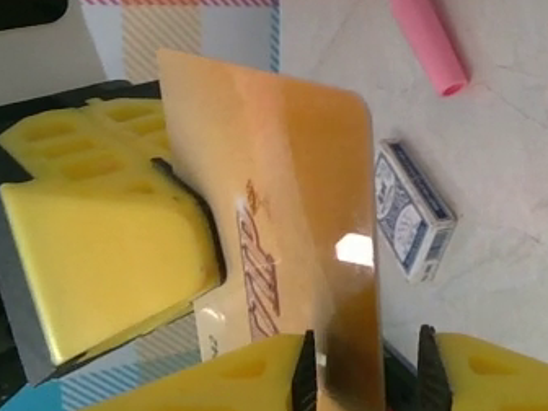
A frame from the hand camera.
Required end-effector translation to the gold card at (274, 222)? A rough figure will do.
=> Left 14 millimetres, up 17 millimetres, forward 12 millimetres
